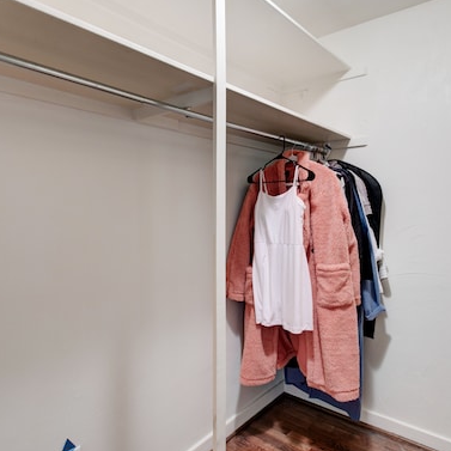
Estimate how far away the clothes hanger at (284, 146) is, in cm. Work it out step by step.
Edges: (245, 179), (314, 175)
Actual size ≈ 36.2 cm
Size in the image = √((314 − 245)² + (179 − 175)²) = 69 px
Focal length ≈ 310 px
Depth = focal length × actual size / size in the image = 310 × 36.2 / 69 = 162.6 cm
